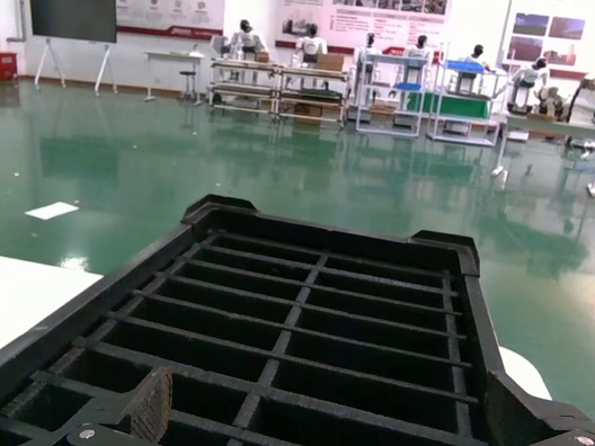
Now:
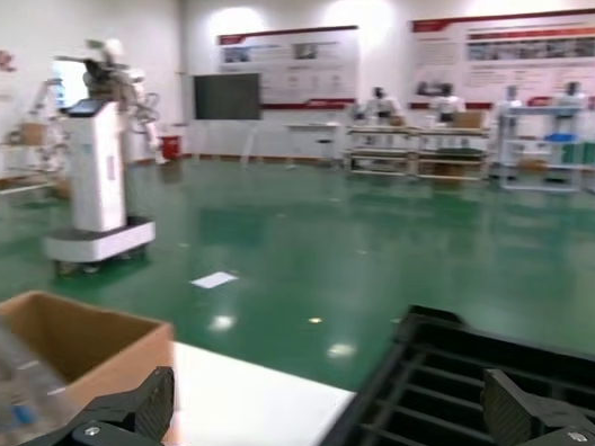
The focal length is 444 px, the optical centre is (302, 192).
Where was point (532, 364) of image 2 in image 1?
[308, 241]
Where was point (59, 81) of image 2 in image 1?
out of view
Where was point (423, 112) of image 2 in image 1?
[289, 51]
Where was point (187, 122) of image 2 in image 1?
[24, 37]
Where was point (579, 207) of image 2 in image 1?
[418, 151]
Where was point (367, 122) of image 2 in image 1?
[232, 56]
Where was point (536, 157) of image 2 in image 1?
[388, 103]
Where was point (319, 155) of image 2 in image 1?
[181, 88]
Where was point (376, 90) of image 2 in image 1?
[243, 23]
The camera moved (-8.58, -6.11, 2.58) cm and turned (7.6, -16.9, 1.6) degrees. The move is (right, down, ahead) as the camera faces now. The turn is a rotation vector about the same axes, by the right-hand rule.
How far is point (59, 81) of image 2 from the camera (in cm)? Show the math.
Match in image 1: out of view, so can't triangulate
Depth by eye ≈ 653.5 cm
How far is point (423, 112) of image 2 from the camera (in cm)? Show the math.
Match in image 1: (289, 51)
Lens distortion: small
Without the rotation = (289, 51) rotated by (-7.6, 16.9, -1.6) degrees = (418, 109)
Shift in x = 418 - 423 = -5 px, too small to triangulate
Depth by eye ≈ 674.0 cm
